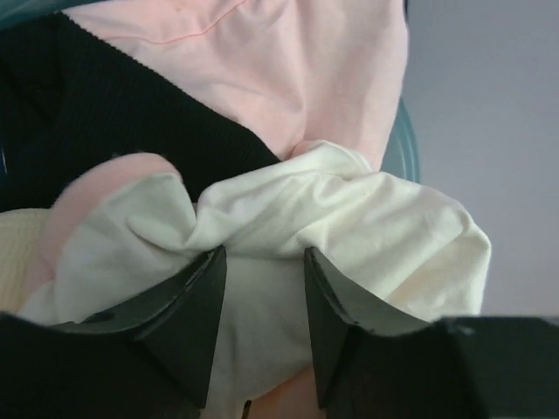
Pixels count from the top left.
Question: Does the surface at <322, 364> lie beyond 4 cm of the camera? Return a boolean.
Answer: True

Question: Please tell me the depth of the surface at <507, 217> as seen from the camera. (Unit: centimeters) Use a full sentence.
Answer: The surface at <507, 217> lies at roughly 31.8 cm from the camera.

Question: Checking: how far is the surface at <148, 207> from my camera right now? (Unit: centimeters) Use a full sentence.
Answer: From the viewpoint of this photo, the surface at <148, 207> is 10.6 cm away.

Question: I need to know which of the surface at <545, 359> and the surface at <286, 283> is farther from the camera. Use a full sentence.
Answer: Seen from the camera, of the surface at <545, 359> and the surface at <286, 283> the further one is the surface at <286, 283>.

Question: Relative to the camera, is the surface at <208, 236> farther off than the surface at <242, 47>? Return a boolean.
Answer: False

